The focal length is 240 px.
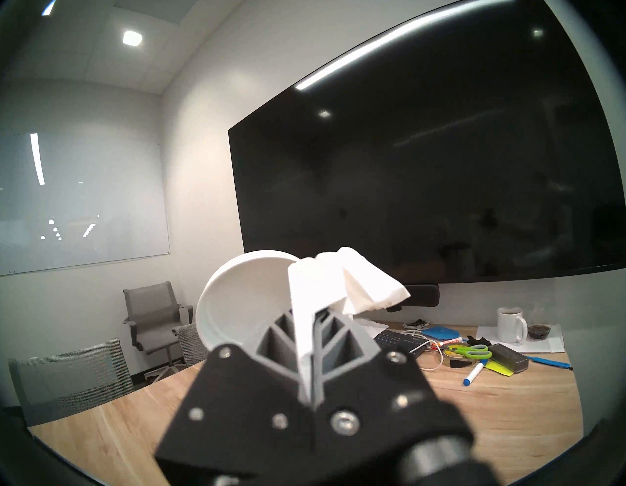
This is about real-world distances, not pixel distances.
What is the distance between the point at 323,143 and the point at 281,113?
0.32m

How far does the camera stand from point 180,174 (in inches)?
84.22

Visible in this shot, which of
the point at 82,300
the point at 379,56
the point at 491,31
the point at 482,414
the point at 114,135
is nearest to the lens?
the point at 482,414

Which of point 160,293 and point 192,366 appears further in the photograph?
point 160,293

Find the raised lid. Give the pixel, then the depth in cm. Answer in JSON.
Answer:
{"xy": [243, 298], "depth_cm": 30.9}

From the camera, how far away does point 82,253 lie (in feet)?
5.83

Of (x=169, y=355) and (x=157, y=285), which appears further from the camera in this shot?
(x=157, y=285)

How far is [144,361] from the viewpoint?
2.07 metres

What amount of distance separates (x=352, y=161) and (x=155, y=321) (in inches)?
87.07

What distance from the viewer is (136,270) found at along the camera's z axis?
214.4cm

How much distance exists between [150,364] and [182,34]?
10.039ft

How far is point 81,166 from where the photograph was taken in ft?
5.88

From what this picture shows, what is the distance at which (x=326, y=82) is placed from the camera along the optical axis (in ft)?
3.17

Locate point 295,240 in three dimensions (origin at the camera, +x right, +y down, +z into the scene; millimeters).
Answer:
(-85, -14, 1160)

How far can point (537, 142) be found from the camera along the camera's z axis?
55.3 centimetres

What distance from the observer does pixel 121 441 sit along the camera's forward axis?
42.3 cm

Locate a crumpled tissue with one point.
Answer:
(341, 285)

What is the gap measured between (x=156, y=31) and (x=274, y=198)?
1914mm

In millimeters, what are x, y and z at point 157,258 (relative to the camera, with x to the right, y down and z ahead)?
(-1590, 161, 2317)
